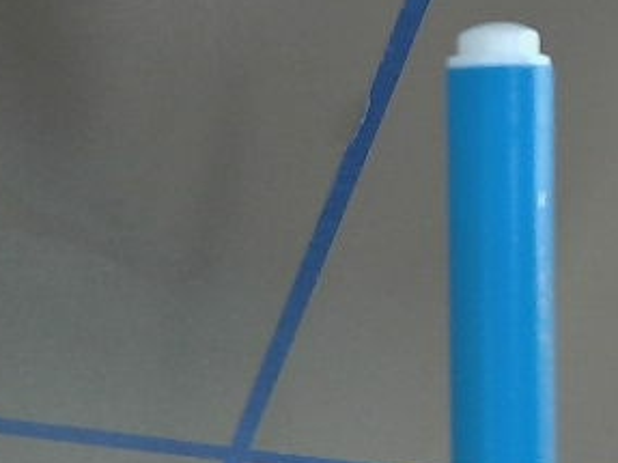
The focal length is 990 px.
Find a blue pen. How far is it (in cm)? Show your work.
Pixel: (498, 69)
Edge pixels: (450, 326), (551, 325)
Size in pixels = √((551 - 450)² + (326 - 325)²) = 101 px
True size ≈ 1.3 cm
Depth = focal length · true size / size in pixels = 990 · 1.3 / 101 = 12.7 cm
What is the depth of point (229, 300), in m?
0.446
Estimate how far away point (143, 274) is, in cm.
43.3
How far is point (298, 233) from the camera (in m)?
0.433
